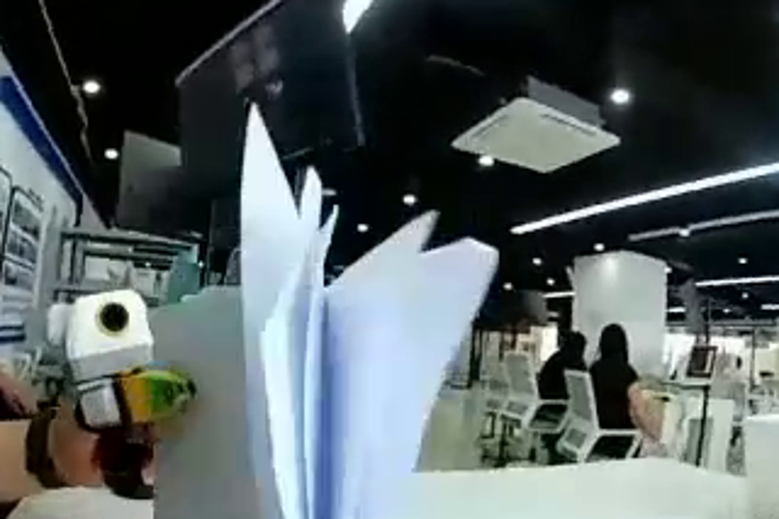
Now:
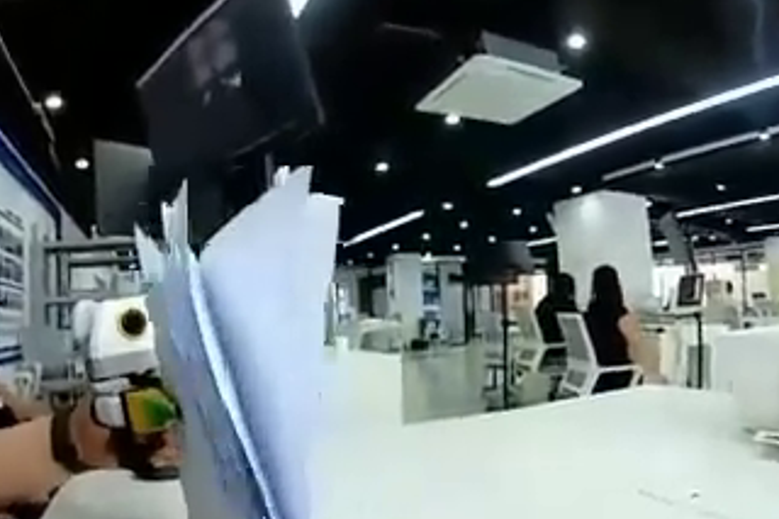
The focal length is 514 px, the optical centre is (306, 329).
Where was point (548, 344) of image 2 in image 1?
[546, 399]
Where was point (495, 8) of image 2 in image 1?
[543, 53]
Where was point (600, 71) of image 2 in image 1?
[638, 130]
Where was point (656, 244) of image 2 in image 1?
[671, 311]
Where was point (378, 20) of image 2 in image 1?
[426, 50]
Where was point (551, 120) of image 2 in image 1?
[584, 173]
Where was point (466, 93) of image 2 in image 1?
[503, 136]
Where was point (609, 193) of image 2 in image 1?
[631, 254]
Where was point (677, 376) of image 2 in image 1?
[676, 448]
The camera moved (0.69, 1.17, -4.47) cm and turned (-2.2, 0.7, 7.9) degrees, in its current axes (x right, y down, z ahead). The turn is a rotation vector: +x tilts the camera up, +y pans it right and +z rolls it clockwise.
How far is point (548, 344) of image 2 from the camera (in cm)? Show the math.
Match in image 1: (546, 399)
Lens distortion: too large to triangulate
Estimated depth ≈ 342.0 cm
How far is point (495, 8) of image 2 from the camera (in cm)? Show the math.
Match in image 1: (543, 53)
Lens distortion: too large to triangulate
Estimated depth ≈ 262.8 cm
